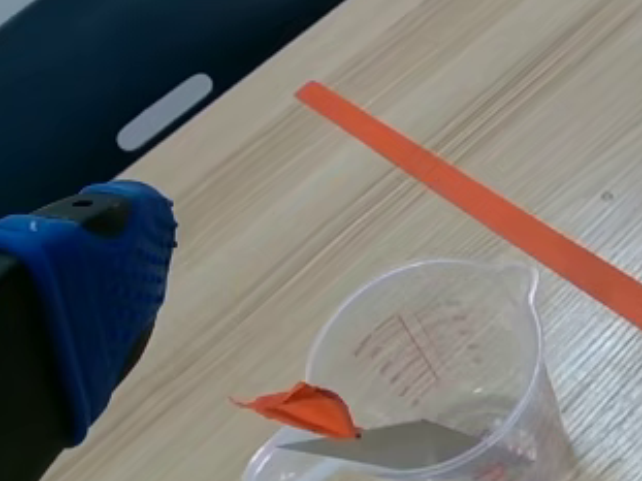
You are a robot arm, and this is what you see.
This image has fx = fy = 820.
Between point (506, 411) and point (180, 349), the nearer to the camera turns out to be point (506, 411).
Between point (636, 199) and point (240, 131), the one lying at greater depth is point (240, 131).
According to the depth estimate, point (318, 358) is 32.2 centimeters from the camera.
